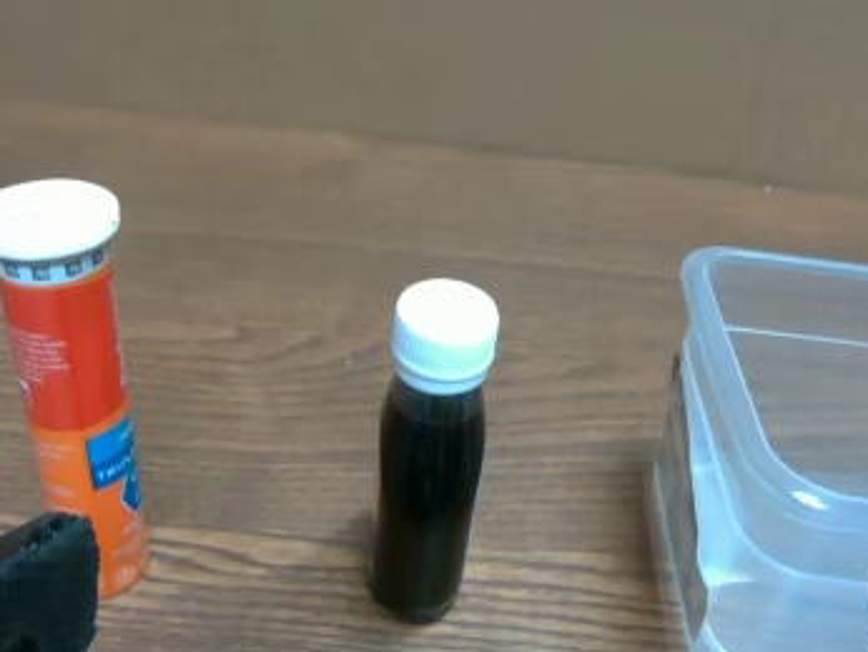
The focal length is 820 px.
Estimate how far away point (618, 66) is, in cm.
59.0
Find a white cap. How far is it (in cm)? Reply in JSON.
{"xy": [445, 332], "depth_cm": 22.2}
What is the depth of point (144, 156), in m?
0.535
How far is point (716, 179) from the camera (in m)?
0.627
